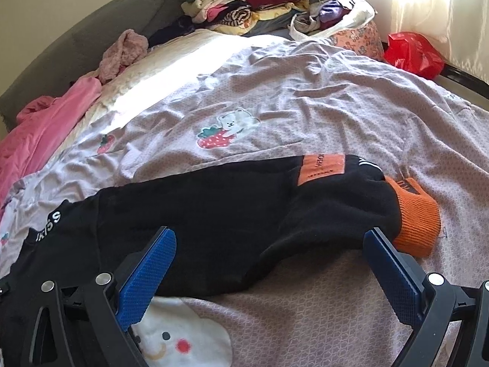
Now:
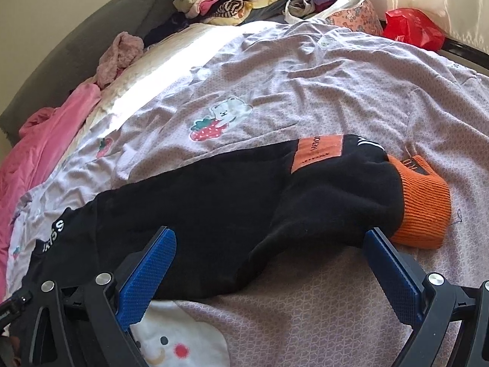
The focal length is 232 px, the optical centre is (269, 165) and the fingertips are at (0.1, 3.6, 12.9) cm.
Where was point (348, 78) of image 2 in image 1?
[351, 102]
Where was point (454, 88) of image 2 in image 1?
[449, 118]
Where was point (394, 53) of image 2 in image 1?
[395, 81]
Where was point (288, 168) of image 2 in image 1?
[294, 181]
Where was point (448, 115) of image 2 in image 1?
[440, 143]
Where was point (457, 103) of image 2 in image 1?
[449, 133]
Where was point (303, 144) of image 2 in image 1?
[308, 160]
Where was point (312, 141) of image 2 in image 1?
[317, 158]
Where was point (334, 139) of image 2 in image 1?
[337, 158]
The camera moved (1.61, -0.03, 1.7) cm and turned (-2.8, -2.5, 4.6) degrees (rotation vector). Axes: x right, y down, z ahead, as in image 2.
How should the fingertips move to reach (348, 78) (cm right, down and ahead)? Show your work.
Same point in image 1: (351, 102)
Lens distortion: too large to triangulate
Depth by eye ≈ 25.2 cm
Right of the camera ≈ 9.4 cm
Down from the camera ≈ -10.4 cm
Offset = (right, down, depth) − fingertips = (9.4, -10.4, 25.2) − (0.1, 3.6, 12.9) = (9.3, -14.0, 12.3) cm
Between the fingers? no
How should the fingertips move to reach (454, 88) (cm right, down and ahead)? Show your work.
Same point in image 1: (449, 118)
Lens distortion: too large to triangulate
Depth by eye ≈ 16.5 cm
Right of the camera ≈ 18.3 cm
Down from the camera ≈ -7.6 cm
Offset = (right, down, depth) − fingertips = (18.3, -7.6, 16.5) − (0.1, 3.6, 12.9) = (18.2, -11.2, 3.6) cm
Between the fingers? no
